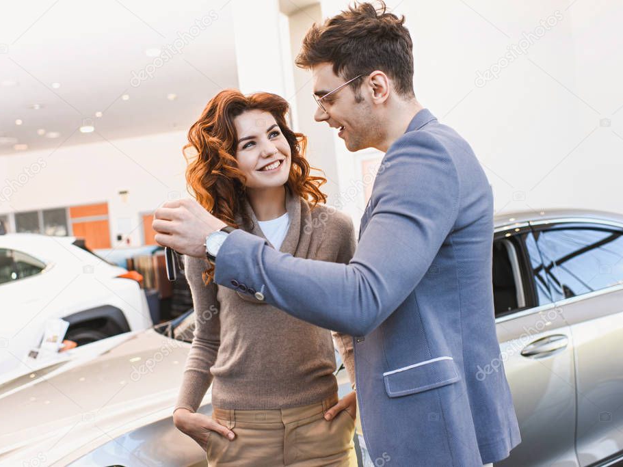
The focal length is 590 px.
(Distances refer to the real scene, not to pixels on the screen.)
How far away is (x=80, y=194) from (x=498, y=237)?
41.9ft

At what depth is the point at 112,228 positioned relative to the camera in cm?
1357

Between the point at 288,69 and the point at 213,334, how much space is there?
3.25m

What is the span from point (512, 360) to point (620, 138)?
357cm

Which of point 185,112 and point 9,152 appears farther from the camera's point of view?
point 9,152

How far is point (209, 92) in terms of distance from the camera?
9488 mm

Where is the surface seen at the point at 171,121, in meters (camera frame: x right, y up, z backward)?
(-2.79, 2.24, -11.76)

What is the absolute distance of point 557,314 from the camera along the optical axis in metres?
2.10

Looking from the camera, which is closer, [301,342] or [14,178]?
[301,342]

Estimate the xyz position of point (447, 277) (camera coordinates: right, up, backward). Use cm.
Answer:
(23, -7, -98)

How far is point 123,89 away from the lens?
8548 mm

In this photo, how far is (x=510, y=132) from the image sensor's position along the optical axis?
4.80 metres

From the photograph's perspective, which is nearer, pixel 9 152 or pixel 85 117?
pixel 85 117

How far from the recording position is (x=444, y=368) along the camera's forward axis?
38.1 inches

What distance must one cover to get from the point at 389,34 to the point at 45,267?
377 cm

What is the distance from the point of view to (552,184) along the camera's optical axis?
4954 millimetres

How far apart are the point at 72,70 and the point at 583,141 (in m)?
5.92

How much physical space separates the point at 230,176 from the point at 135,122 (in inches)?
417

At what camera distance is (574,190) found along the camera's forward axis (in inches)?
198

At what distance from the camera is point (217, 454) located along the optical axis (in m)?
1.41

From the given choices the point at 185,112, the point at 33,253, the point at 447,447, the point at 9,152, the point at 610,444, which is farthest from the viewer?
the point at 9,152

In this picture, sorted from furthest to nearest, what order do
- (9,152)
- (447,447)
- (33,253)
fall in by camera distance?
(9,152) > (33,253) > (447,447)

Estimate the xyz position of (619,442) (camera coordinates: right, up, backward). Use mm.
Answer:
(1149, -779, -2202)
